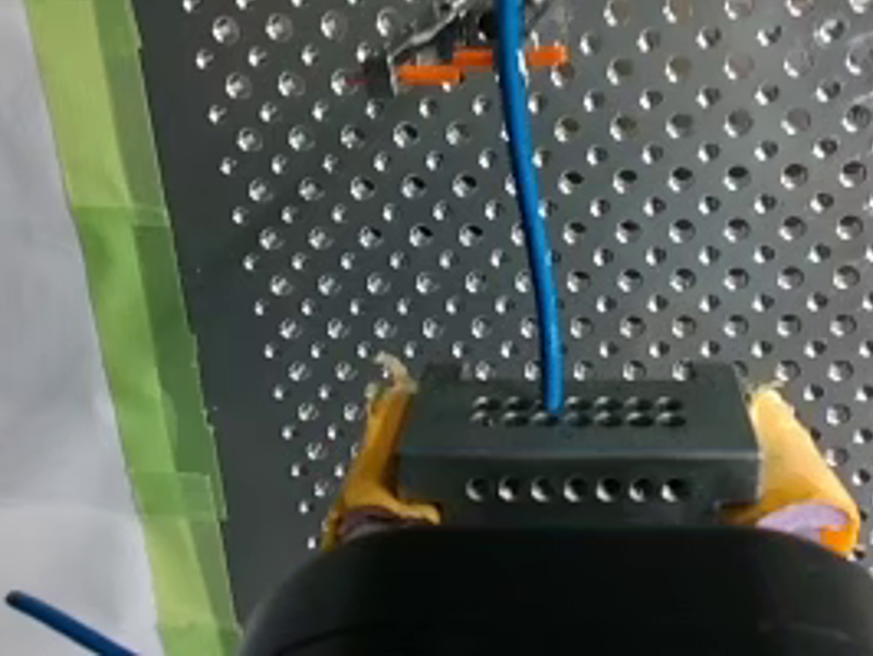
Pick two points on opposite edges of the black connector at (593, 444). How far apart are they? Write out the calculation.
Actual span ≈ 4.1 cm
Opposite edges: (398, 444), (756, 444)
Span in pixels = 756 - 398 = 358 px
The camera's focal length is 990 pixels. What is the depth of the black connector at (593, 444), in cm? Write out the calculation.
Distance from the camera = focal length * actual span / span in pixels = 990 * 4.1 / 358 = 11.3 cm
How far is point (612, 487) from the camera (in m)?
0.113
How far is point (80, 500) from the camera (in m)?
0.462
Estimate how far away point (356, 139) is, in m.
0.368
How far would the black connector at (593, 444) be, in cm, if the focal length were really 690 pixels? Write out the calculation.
Distance from the camera = focal length * actual span / span in pixels = 690 * 4.1 / 358 = 7.9 cm
